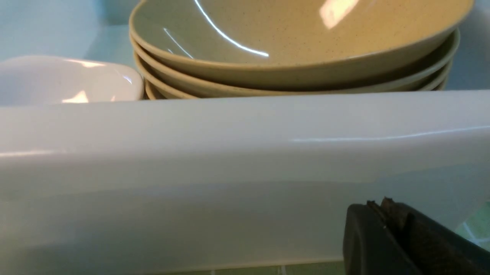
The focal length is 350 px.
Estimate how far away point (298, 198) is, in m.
0.149
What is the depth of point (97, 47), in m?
0.501
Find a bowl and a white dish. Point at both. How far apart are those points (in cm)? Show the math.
Bowl: pixel (286, 45), depth ≈ 32.7 cm
White dish: pixel (41, 79), depth ≈ 26.9 cm
Difference across the image ≈ 20.1 cm
Depth difference = 32.7 - 26.9 = 5.8 cm
Straight-line distance = sqrt(difference across the image^2 + depth difference^2) = sqrt(20.1^2 + 5.8^2) = 20.9 cm
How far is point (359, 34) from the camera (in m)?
0.304
